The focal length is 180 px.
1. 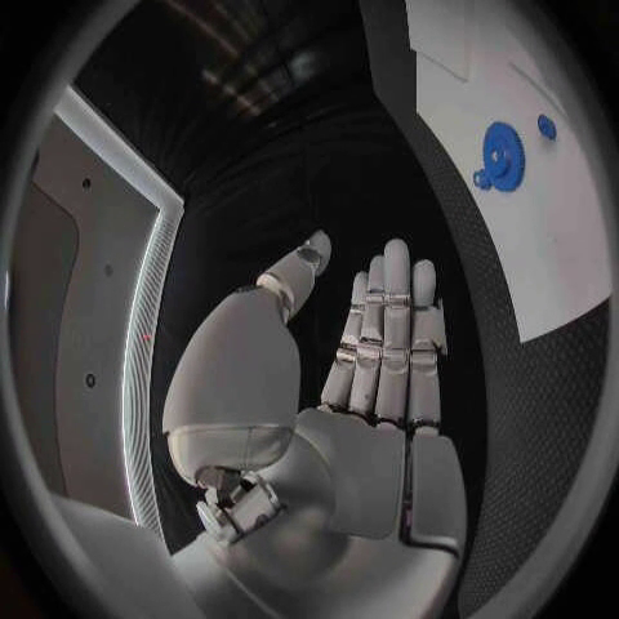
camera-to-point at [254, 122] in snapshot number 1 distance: 102.4 centimetres
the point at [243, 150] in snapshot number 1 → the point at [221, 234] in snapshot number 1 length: 70.4 centimetres
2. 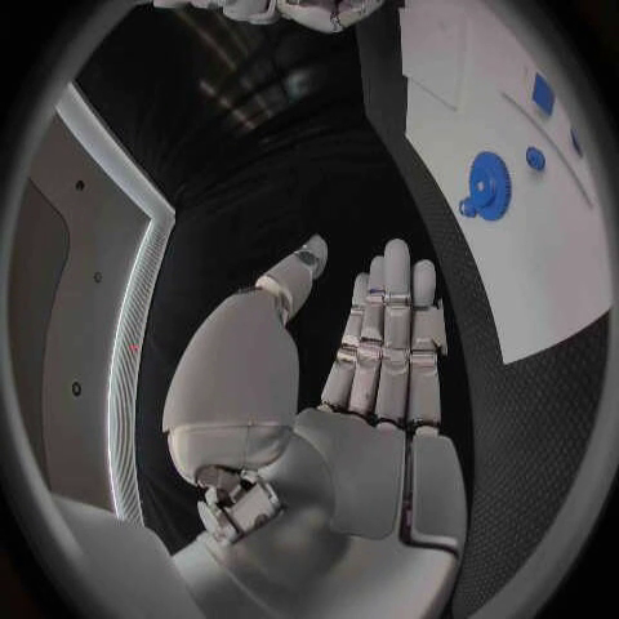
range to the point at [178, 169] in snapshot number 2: 111.8 centimetres
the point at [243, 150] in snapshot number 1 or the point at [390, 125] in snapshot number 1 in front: the point at [390, 125] in snapshot number 1
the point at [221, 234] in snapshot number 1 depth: 108.2 centimetres
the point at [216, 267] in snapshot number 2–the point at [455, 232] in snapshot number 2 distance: 115.7 centimetres
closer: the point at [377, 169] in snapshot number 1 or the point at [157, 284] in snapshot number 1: the point at [377, 169] in snapshot number 1
